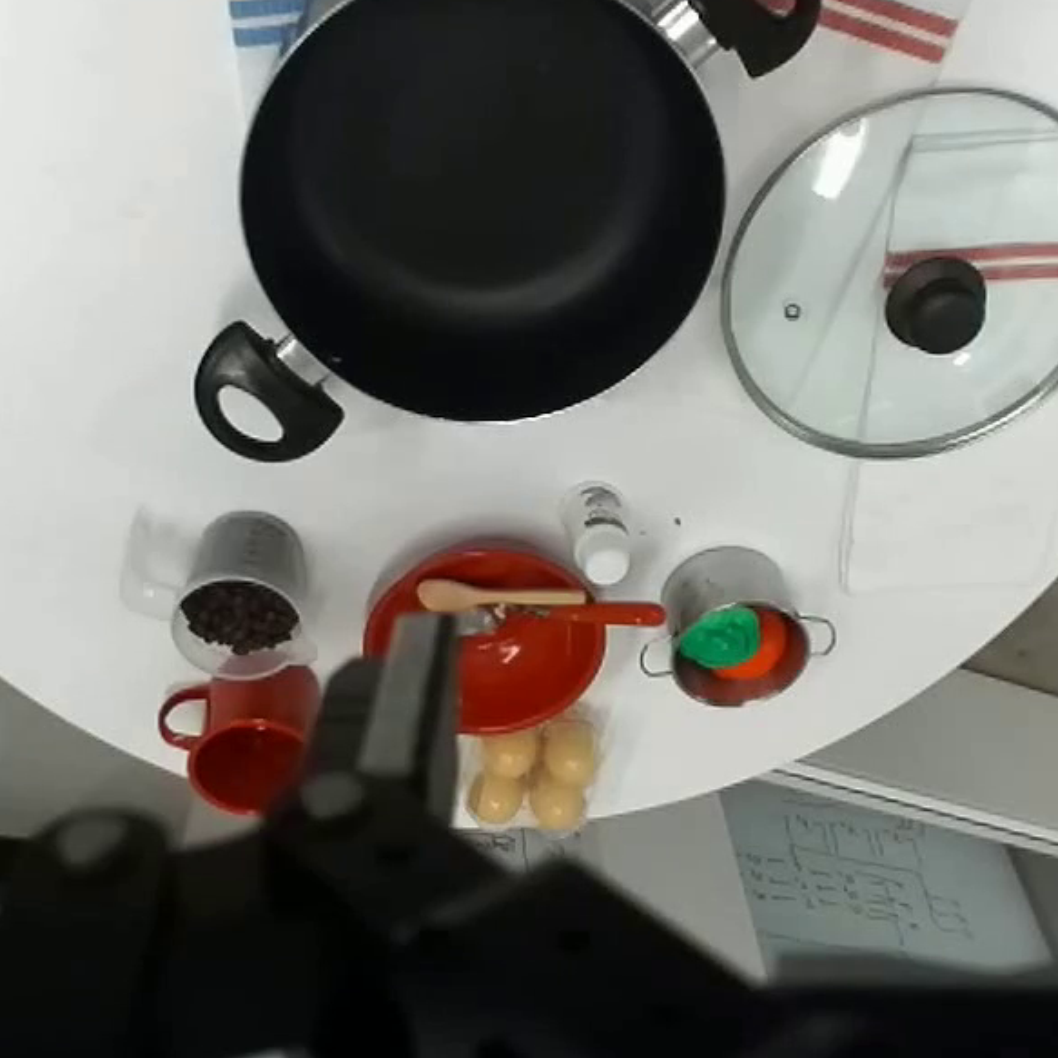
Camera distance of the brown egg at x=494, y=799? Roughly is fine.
approximately 102 centimeters
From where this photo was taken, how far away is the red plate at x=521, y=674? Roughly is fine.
approximately 97 centimeters
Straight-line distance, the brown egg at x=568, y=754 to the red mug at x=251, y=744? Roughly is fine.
approximately 24 centimeters
